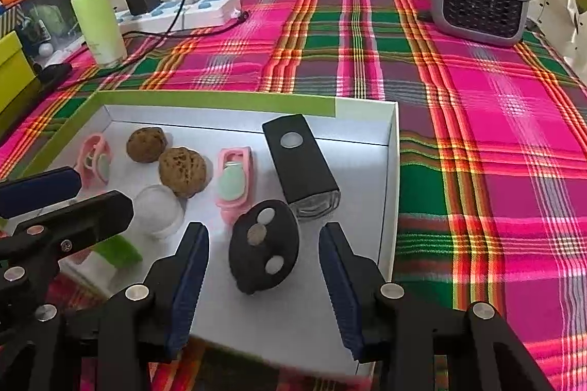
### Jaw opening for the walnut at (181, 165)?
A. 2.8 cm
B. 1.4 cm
A

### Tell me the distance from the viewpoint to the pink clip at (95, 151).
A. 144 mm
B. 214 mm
B

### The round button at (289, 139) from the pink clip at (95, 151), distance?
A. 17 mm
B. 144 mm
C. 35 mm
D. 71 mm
B

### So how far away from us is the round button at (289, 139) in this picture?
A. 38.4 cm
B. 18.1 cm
B

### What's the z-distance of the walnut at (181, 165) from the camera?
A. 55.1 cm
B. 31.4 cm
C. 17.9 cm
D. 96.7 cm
C

